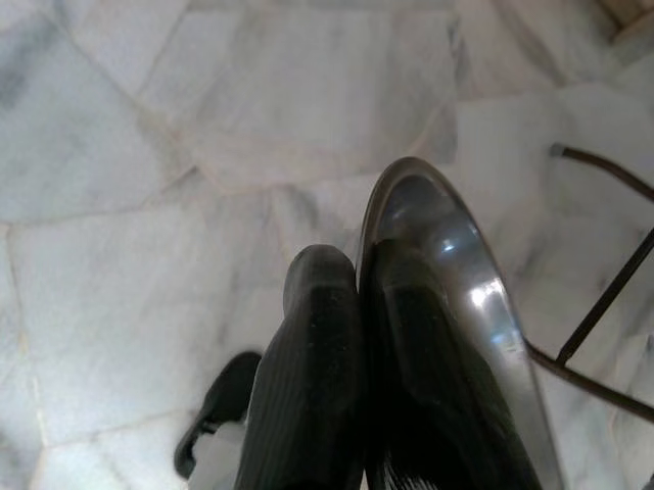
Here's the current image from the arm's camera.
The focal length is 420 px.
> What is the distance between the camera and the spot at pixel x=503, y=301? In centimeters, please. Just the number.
19.9
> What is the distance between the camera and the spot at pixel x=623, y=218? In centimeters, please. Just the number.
88.6
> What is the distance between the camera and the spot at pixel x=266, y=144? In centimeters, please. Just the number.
71.0
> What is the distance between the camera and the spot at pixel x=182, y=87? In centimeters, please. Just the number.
69.3
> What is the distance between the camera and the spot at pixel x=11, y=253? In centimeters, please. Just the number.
59.0
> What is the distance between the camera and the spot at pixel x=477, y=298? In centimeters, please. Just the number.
19.7
